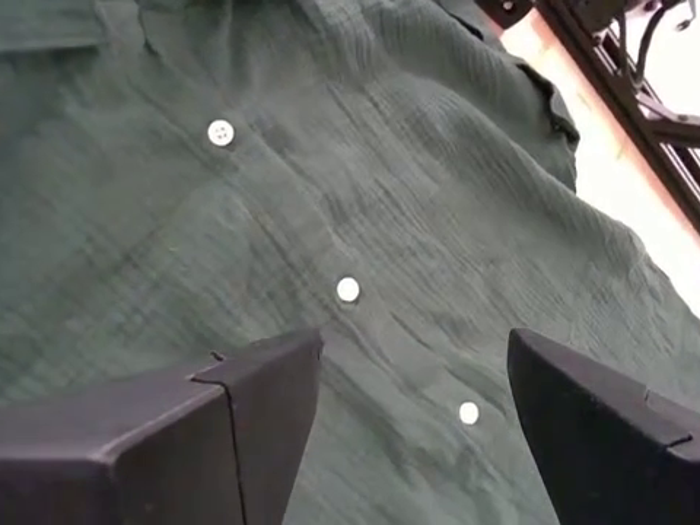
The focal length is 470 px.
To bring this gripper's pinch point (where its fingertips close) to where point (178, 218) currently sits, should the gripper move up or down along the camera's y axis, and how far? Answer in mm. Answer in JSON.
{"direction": "up", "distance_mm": 40}

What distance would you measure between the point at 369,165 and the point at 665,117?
14.87 inches

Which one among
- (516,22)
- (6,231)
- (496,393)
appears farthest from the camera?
(516,22)

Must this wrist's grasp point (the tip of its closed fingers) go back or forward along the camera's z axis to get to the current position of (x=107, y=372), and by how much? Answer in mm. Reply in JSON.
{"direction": "forward", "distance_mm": 71}

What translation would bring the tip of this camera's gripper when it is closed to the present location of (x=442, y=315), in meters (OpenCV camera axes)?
(0.040, 0.011, 0.167)

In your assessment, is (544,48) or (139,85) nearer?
(139,85)

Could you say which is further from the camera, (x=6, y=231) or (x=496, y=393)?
(x=496, y=393)

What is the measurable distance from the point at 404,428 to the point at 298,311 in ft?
0.267

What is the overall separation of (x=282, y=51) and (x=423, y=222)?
0.417ft

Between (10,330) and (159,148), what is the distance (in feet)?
0.309

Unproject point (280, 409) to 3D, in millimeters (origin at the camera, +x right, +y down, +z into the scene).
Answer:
(-10, 22, 72)

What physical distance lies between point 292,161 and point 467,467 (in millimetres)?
189

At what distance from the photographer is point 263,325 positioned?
0.712 feet

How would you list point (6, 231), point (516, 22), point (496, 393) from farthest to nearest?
point (516, 22) → point (496, 393) → point (6, 231)

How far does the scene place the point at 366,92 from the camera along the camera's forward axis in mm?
296

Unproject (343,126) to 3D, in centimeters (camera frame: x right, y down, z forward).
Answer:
(-0.4, -8.0, 27.8)

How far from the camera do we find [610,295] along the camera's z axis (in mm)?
374

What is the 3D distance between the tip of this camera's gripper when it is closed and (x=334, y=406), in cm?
12.7

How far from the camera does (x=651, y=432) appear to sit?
0.192 feet

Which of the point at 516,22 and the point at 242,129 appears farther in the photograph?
the point at 516,22

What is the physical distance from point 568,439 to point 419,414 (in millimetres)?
177

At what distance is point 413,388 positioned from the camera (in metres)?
0.248

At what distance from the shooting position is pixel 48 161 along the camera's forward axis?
189mm

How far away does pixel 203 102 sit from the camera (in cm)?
23.2

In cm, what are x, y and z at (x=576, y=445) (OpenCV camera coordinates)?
(3.6, 2.9, 7.3)

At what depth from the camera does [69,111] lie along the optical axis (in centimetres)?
19.8

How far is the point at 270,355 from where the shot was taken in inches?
3.42
